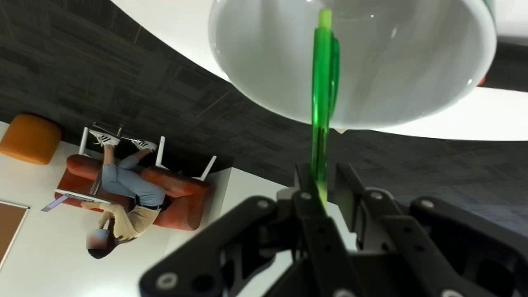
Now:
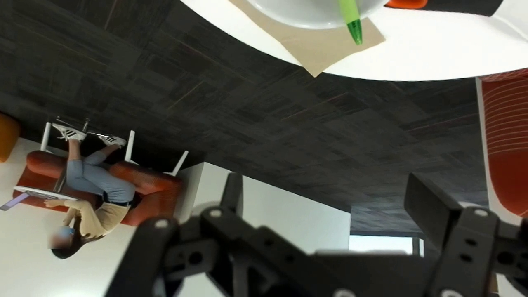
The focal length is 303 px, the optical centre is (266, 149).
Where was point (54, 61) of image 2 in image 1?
[89, 73]
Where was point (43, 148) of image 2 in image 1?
[81, 152]
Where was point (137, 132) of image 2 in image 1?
[168, 138]
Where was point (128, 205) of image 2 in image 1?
[158, 209]
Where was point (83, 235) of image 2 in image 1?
[116, 237]
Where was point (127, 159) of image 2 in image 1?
[157, 164]
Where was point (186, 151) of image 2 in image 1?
[214, 156]
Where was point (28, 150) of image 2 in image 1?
[68, 153]
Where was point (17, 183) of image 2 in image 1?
[58, 185]
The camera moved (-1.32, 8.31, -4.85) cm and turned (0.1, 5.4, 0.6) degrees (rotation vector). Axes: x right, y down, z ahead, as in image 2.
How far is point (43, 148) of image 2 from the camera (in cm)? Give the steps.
Same point in image 1: (81, 152)
Lens distortion: small
Corrected for the turn = (81, 152) rotated by (-0.1, -5.4, -0.6) degrees = (39, 155)
Parallax in y = 155 - 148 = 7 px, too small to triangulate
Depth by eye: about 404.9 cm
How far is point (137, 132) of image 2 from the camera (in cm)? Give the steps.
Same point in image 1: (168, 138)
Lens distortion: small
Corrected for the turn = (168, 138) rotated by (-0.1, -5.4, -0.6) degrees = (135, 139)
Parallax in y = 139 - 132 = 7 px, too small to triangulate
Depth by eye: about 349.7 cm
